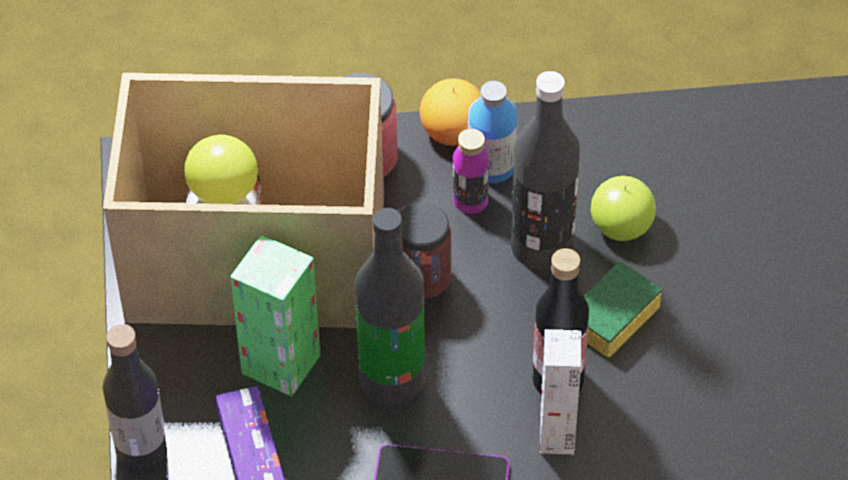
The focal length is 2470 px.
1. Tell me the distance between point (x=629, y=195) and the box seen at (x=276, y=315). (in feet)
1.6ft.
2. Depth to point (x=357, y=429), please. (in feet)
9.3ft.
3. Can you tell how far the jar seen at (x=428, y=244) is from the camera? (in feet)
9.4ft.
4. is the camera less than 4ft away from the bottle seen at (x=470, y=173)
No.
